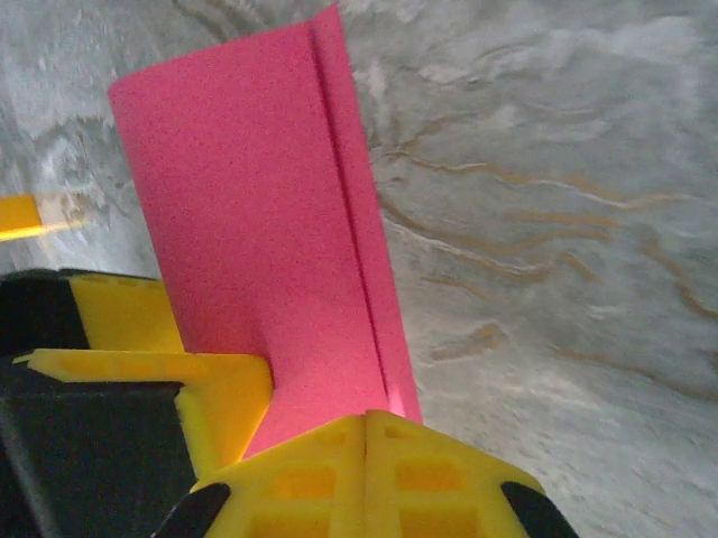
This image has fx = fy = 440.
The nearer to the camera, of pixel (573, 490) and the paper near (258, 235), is pixel (573, 490).
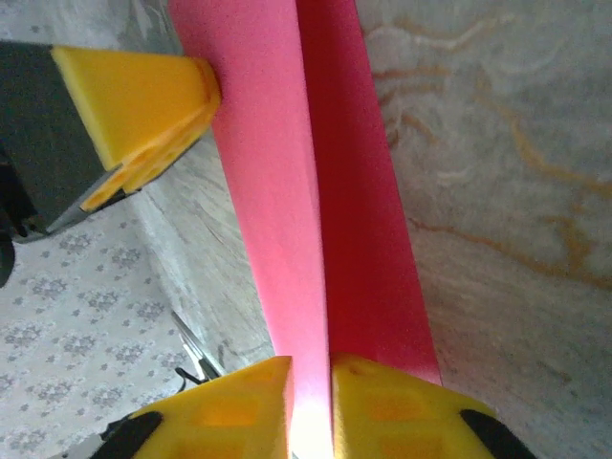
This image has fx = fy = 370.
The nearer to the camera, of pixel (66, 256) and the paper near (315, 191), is the paper near (315, 191).
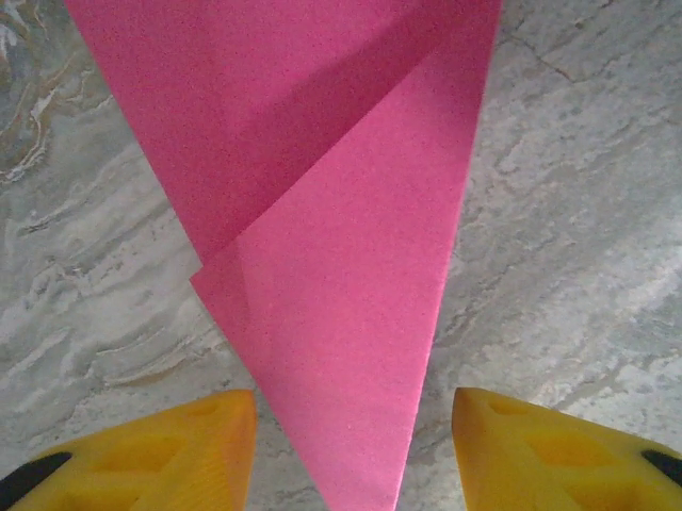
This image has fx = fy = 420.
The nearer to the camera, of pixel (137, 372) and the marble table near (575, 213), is the marble table near (575, 213).
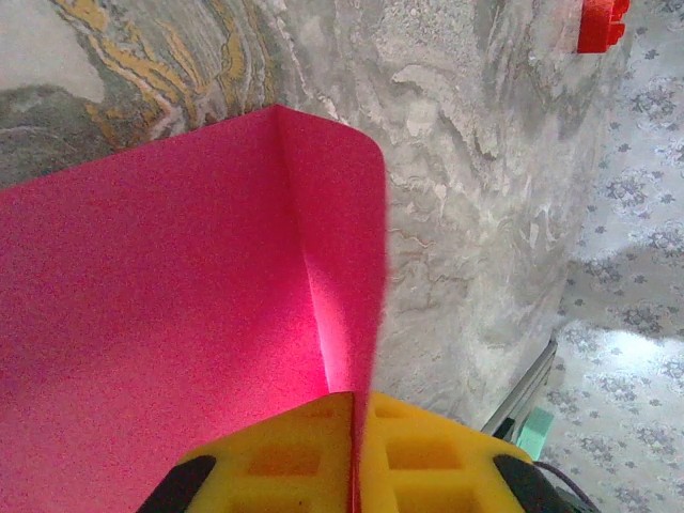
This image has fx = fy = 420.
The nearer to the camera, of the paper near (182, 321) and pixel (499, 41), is the paper near (182, 321).
